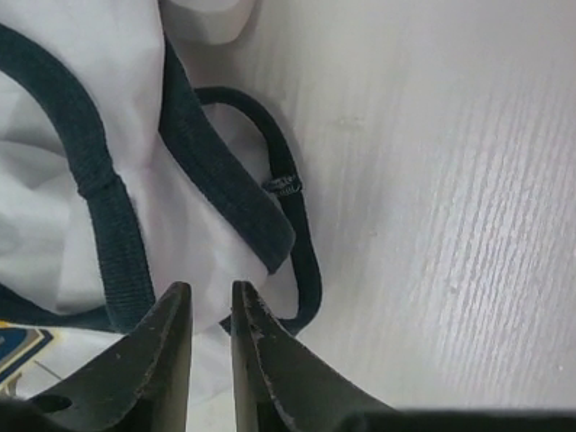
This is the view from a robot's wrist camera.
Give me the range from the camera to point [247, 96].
approximately 231 millimetres
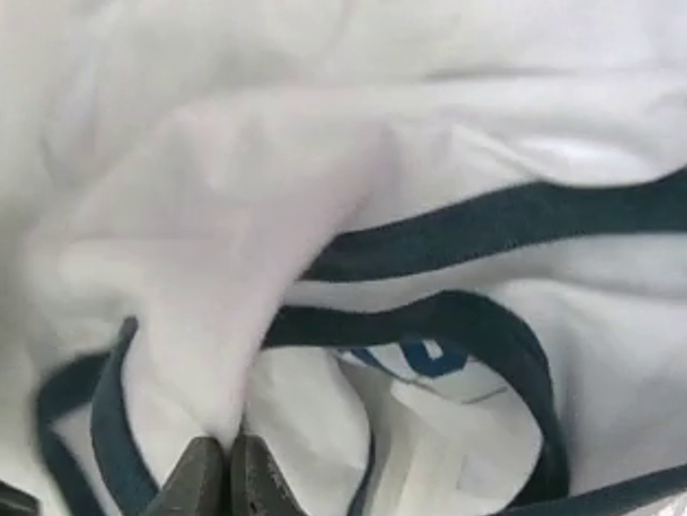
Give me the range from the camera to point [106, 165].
approximately 296 millimetres
